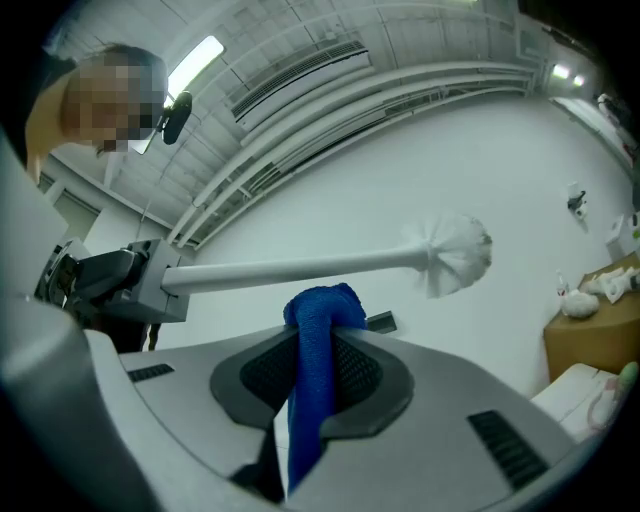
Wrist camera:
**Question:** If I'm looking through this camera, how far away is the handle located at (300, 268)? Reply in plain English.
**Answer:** The estimated depth of the handle located at (300, 268) from the camera is 4.3 inches.

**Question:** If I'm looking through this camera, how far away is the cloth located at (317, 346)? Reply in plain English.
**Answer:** The estimated depth of the cloth located at (317, 346) from the camera is 3.4 inches.

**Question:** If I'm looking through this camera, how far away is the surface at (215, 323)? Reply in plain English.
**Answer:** The estimated depth of the surface at (215, 323) from the camera is 49.7 inches.

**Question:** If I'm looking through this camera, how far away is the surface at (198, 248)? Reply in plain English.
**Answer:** The estimated depth of the surface at (198, 248) from the camera is 79.8 inches.

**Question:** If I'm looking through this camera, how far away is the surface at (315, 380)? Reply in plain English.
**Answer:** The estimated depth of the surface at (315, 380) from the camera is 3.0 inches.

